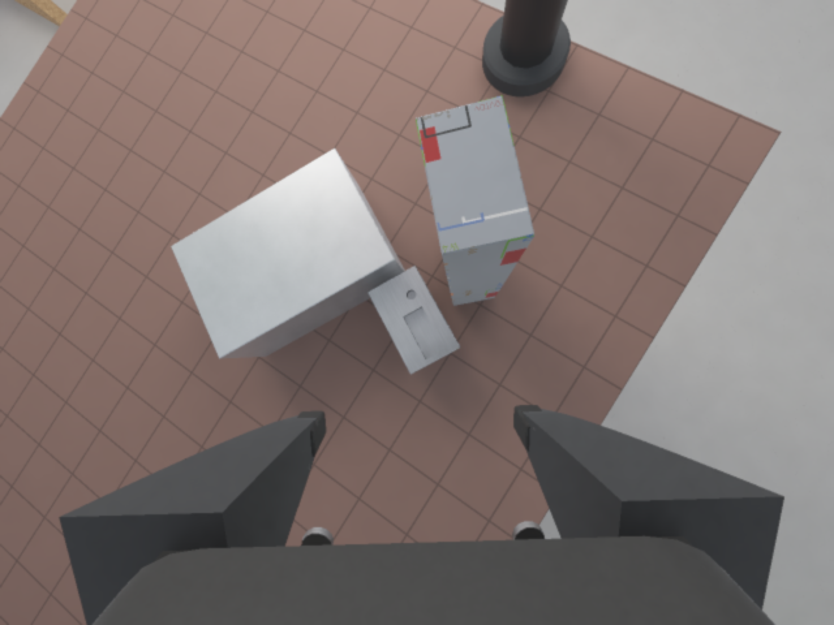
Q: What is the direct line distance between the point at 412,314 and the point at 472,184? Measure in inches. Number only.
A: 6.9
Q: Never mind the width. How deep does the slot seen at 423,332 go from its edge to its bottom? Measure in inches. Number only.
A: 0.3
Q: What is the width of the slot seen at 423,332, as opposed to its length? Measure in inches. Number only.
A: 0.8
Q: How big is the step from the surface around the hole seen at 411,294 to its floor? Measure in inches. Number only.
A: 0.3
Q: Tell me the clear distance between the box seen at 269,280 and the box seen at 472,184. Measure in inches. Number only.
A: 1.6
